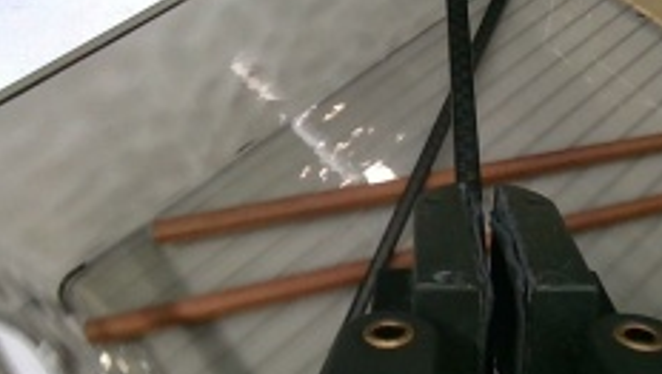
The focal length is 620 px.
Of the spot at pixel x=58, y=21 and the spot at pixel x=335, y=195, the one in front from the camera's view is the spot at pixel x=335, y=195.
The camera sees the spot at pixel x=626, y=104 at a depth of 222 millimeters.
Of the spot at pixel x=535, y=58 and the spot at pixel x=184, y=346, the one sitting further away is the spot at pixel x=535, y=58.
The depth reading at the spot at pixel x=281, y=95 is 230 millimeters.
